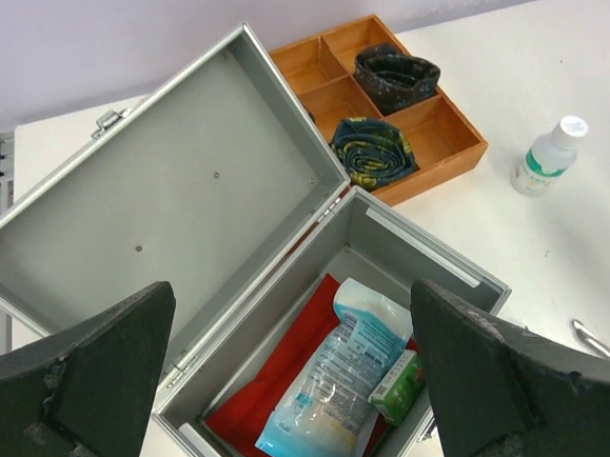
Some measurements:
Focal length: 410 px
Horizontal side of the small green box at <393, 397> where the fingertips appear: left
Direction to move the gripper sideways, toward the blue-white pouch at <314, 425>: right.
